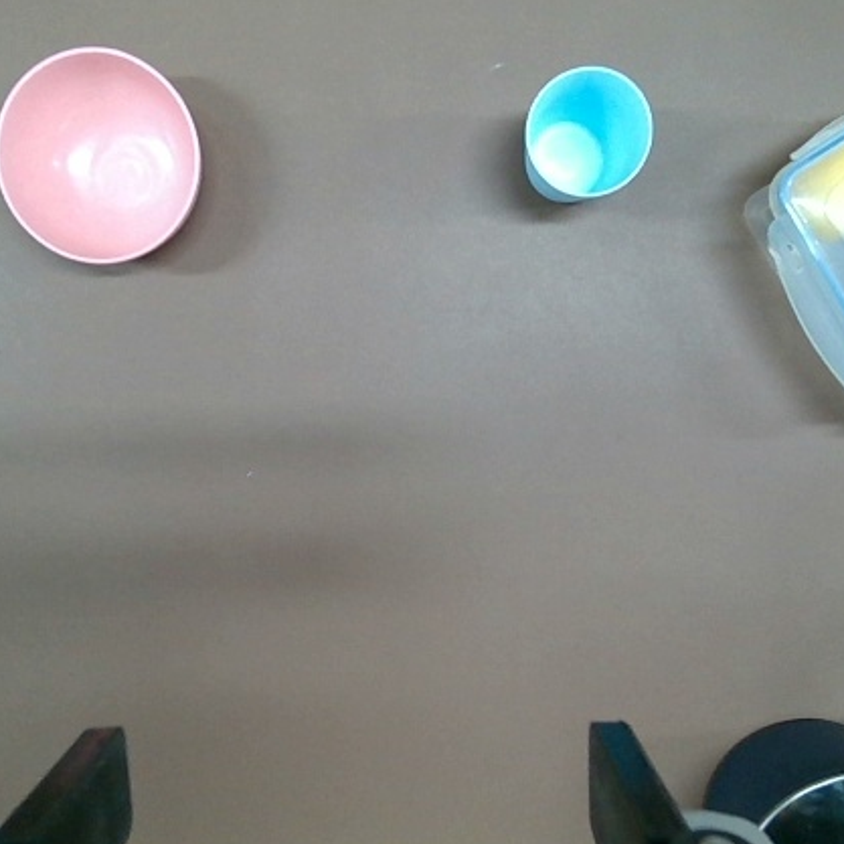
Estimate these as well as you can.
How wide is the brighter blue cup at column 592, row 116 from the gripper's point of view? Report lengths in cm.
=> 8.4
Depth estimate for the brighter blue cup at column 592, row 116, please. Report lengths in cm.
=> 52.3
